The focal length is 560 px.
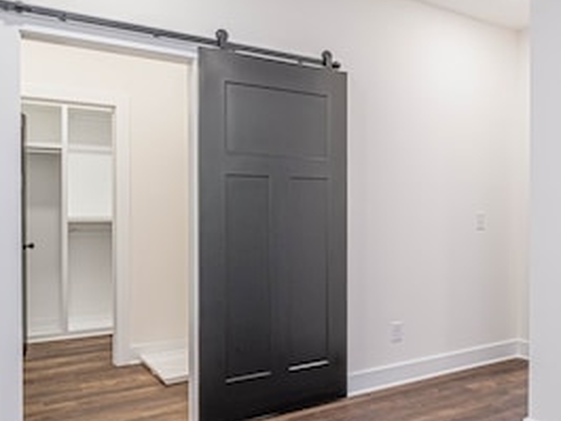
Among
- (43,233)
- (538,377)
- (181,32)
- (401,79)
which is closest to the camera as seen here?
(538,377)

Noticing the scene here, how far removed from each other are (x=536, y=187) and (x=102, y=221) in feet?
14.6

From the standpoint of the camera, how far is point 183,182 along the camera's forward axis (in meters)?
4.99

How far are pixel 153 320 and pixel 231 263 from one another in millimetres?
1905

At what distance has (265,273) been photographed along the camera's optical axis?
10.9 ft

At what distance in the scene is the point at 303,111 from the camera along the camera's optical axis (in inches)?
135

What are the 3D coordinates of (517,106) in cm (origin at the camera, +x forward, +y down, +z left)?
(430, -84, -193)

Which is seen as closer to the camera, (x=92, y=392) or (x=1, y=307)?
(x=1, y=307)

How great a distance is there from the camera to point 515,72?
170 inches

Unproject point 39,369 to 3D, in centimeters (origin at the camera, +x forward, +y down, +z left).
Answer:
(471, 120, 173)

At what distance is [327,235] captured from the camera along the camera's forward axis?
138 inches

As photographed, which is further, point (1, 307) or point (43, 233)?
point (43, 233)

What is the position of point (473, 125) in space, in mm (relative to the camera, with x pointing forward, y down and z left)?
(4093, -644, -1472)

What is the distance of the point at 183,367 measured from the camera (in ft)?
14.4

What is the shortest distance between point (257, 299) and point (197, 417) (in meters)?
0.69

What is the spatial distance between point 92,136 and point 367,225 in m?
3.54

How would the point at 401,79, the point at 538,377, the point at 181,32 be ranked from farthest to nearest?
the point at 401,79 > the point at 181,32 > the point at 538,377

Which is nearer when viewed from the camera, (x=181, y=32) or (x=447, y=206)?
(x=181, y=32)

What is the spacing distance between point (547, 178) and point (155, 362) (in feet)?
10.6

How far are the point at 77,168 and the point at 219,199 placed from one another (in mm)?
3387

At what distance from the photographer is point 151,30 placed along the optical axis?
311 cm

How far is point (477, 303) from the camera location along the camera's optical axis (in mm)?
4122

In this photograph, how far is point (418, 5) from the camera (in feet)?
12.8
